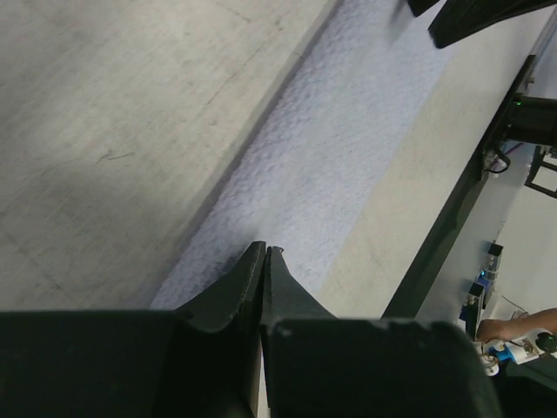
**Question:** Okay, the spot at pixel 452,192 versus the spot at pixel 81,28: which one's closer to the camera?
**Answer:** The spot at pixel 81,28

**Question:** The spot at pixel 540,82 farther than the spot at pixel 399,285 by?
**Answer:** 0.203 m

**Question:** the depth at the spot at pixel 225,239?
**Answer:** 0.145 m

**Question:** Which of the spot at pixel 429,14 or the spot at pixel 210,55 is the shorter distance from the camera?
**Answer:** The spot at pixel 210,55

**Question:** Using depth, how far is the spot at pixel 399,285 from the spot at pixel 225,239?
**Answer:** 0.287 m

